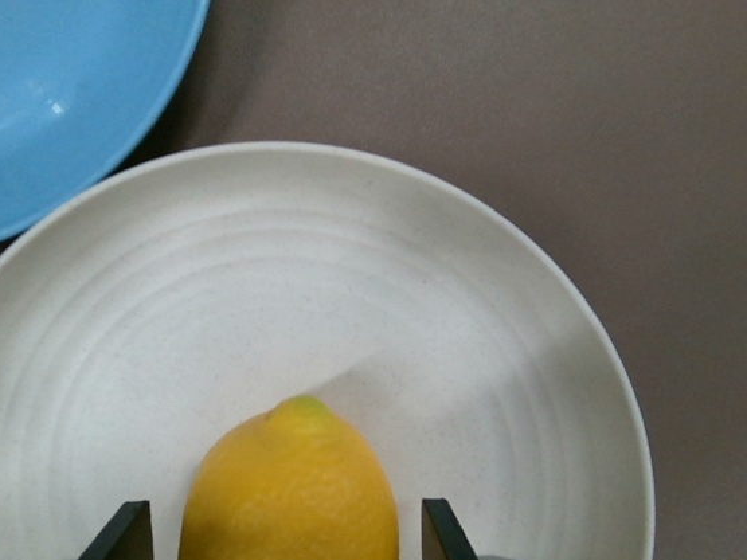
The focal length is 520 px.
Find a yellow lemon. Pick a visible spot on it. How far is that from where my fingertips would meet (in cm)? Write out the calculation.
Where the fingertips would meet: pixel (286, 513), depth ≈ 16.4 cm
Yellow lemon: pixel (288, 540), depth ≈ 12.3 cm
Ahead = object depth − fingertip depth = 12.3 − 16.4 = -4.1 cm
Right of the fingertips ≈ 0.3 cm
Down from the fingertips ≈ -0.8 cm
Total distance = √(ahead² + right² + down²) = √((-4.1)² + 0.3² + (-0.8)²) = 4.2 cm
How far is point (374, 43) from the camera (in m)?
0.169
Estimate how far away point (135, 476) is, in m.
0.173
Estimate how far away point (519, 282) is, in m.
0.153
